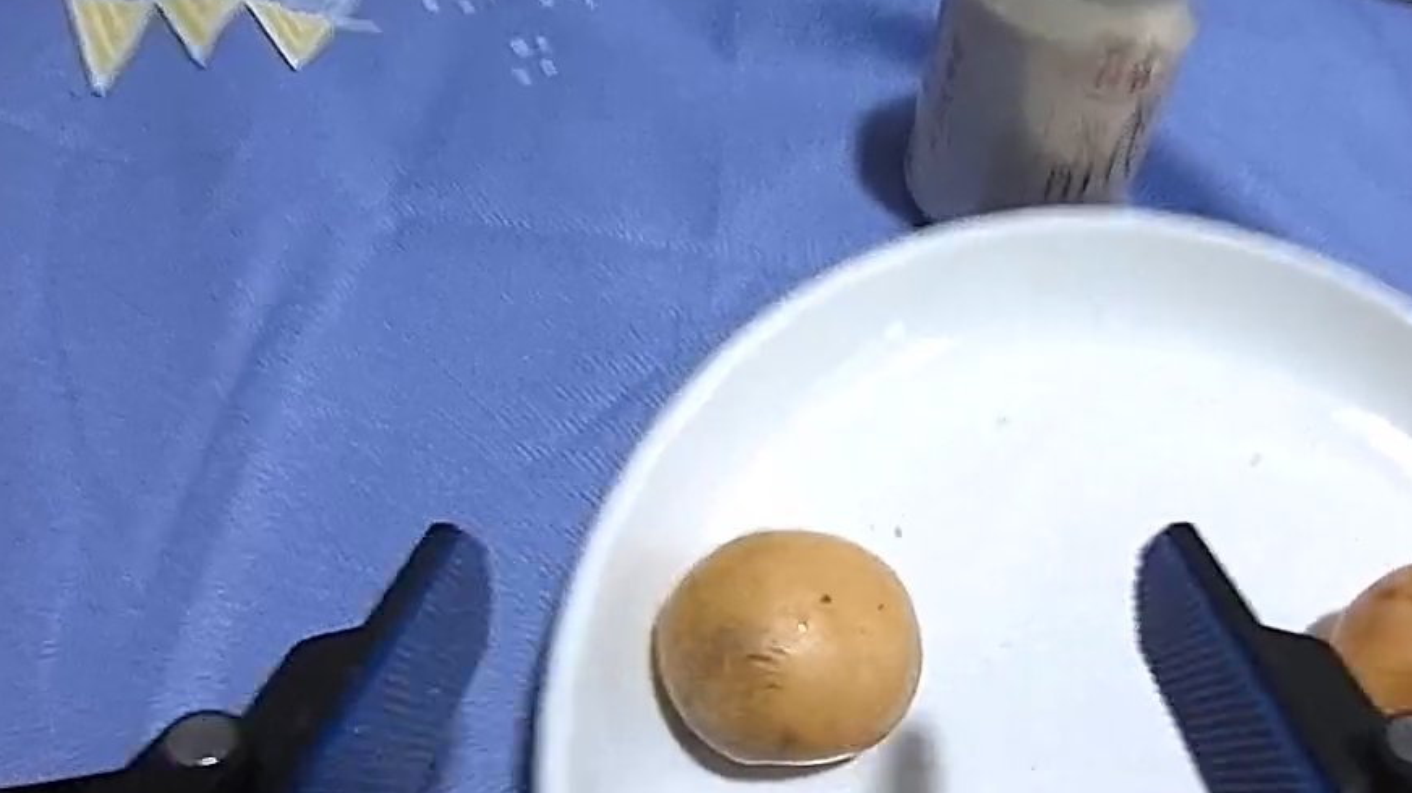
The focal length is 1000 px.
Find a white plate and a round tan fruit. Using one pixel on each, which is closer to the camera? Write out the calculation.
White plate: pixel (1152, 351), depth ≈ 23.2 cm
Round tan fruit: pixel (787, 646), depth ≈ 14.7 cm
Depths: 14.7 < 23.2
Answer: round tan fruit
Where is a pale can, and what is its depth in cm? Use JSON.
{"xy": [1051, 59], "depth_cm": 22.4}
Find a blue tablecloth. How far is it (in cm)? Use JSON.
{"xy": [174, 267], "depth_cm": 22.6}
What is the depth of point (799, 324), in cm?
20.0
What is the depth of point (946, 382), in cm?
21.6
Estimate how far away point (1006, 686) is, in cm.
18.0
